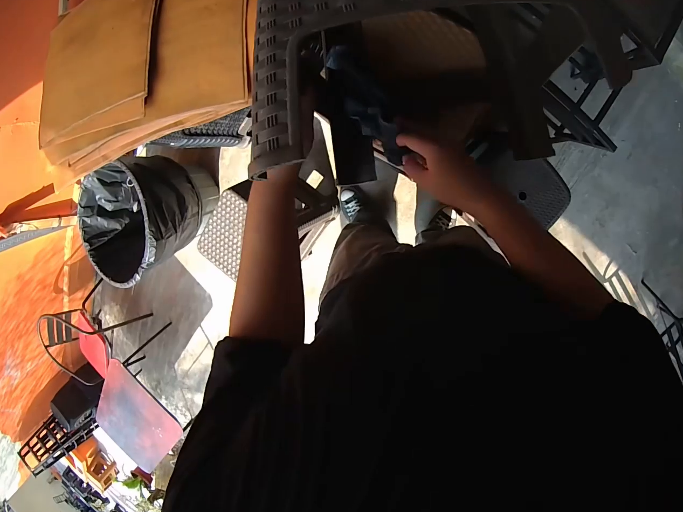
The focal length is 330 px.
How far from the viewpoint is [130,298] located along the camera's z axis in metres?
2.163

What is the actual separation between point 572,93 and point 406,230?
1.059 m

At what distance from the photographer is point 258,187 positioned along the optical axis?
0.413m

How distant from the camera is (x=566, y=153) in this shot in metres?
1.227

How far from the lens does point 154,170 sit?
1261 mm

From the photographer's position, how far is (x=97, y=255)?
1.366 meters

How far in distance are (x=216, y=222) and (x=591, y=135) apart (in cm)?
117.3

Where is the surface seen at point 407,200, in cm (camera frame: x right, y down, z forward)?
(30.4, -26.1, 150.4)

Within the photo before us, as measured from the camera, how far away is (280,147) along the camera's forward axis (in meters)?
0.244

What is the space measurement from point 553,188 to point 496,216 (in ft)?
2.020

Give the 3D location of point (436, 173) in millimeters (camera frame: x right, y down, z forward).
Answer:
(122, -109, 412)

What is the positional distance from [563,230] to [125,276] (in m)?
2.083

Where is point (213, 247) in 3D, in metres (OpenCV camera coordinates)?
(-0.468, -0.034, 1.146)

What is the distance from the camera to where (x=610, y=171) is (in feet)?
3.893

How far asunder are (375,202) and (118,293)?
210.2 centimetres

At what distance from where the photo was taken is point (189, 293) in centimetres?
198.4

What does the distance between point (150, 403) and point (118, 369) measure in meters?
0.257

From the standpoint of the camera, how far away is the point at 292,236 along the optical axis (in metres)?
0.429
